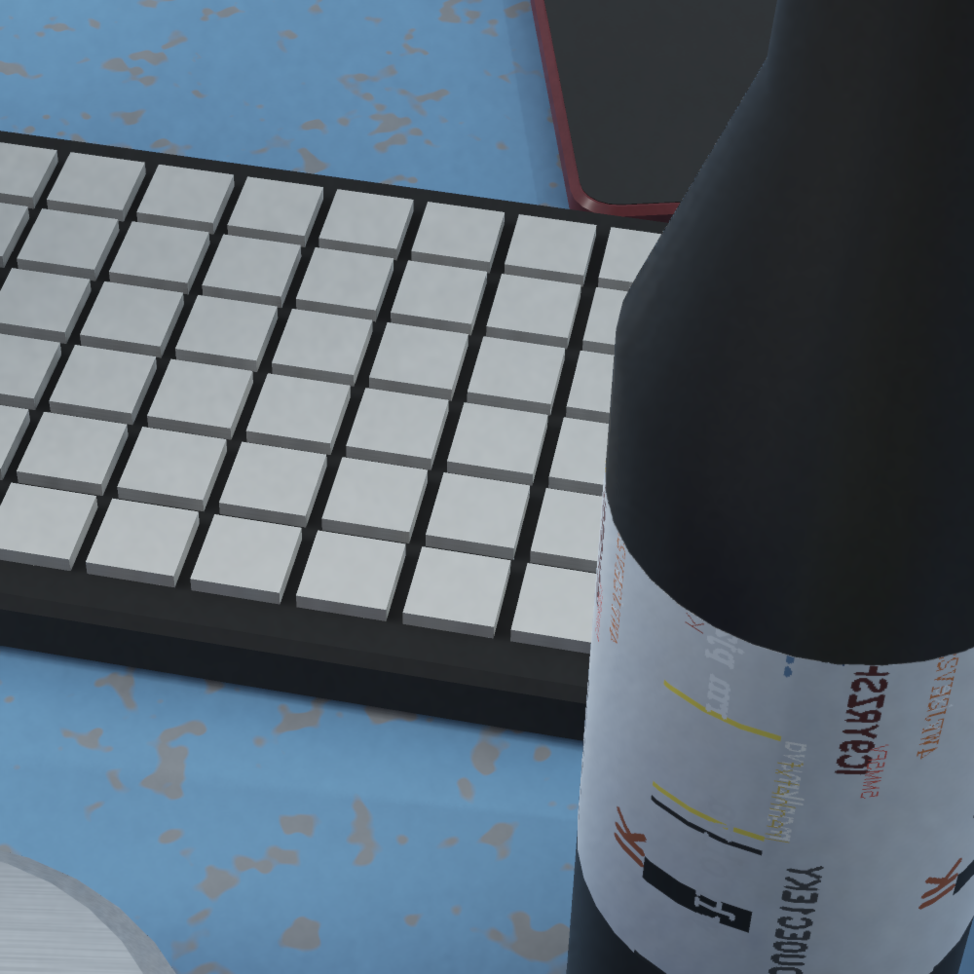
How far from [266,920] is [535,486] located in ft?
0.322

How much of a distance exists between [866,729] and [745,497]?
39mm

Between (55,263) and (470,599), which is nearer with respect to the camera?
(470,599)

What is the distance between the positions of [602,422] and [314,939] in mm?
119

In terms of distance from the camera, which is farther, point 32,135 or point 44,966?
point 32,135

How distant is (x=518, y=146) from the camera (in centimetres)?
55.0

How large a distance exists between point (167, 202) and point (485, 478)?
0.099 metres

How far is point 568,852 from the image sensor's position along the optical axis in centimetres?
41.6

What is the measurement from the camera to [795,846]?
0.321 metres

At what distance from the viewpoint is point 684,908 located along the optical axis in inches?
13.33

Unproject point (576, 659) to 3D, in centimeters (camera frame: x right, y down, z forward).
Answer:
(1.5, 3.0, 42.7)

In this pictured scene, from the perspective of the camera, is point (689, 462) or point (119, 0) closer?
point (689, 462)

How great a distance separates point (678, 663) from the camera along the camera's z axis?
1.009ft

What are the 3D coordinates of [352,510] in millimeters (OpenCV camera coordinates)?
(-24, 4, 447)

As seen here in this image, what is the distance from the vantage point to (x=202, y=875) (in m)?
0.411

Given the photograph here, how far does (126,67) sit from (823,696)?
1.048 feet

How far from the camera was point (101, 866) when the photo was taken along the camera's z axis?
41.2 cm

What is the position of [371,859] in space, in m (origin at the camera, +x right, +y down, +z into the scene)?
(-0.019, 0.062, 0.414)

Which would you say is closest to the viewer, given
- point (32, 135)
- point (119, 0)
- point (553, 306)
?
point (553, 306)

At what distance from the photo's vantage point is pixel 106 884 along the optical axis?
1.343 feet

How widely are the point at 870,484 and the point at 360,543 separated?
17.8cm

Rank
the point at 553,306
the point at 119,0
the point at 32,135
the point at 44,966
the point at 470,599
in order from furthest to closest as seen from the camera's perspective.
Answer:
the point at 119,0, the point at 32,135, the point at 553,306, the point at 470,599, the point at 44,966

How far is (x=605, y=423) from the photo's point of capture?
0.469m
